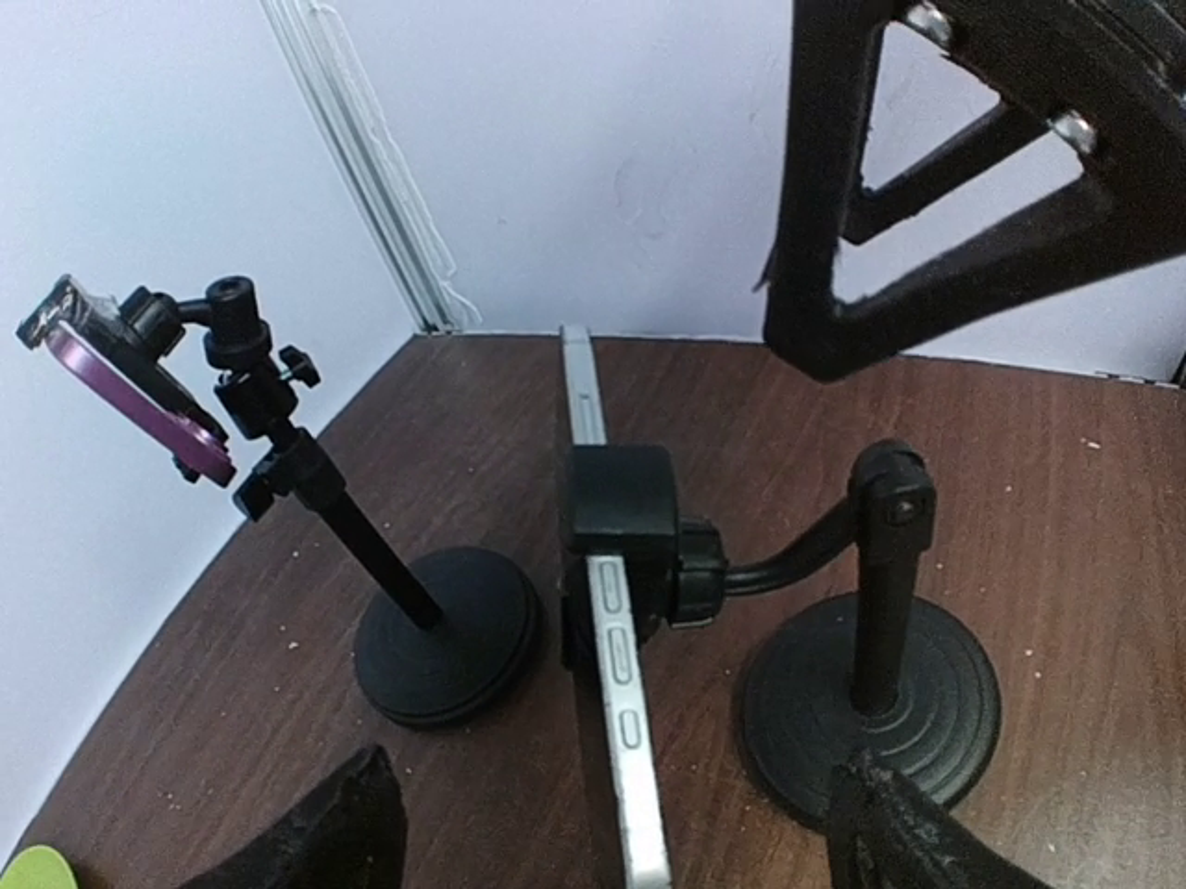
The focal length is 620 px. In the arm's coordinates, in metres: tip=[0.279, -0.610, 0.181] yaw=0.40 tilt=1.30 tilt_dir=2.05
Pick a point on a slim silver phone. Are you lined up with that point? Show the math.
Slim silver phone: pixel (612, 699)
Going straight down, the gripper lands at: (621, 792)
Error right in the image ~ -0.001 m
Error up in the image ~ 0.017 m
Image right, in the arm's axes = (cos(yaw), sin(yaw)) = (cos(0.40), sin(0.40)) = (0.921, 0.389)
Image up, in the arm's axes = (-sin(yaw), cos(yaw)) = (-0.389, 0.921)
Move = error right * image right + error up * image up = -0.001 * (0.921, 0.389) + 0.017 * (-0.389, 0.921) = (-0.008, 0.015) m
New position = tip + move = (0.279, -0.610) + (-0.008, 0.015) = (0.271, -0.595) m
Length of the move = sqrt((-0.008)**2 + 0.015**2) = 0.017 m
Lined up (within 0.02 m)? 0.017 < 0.02, so yes
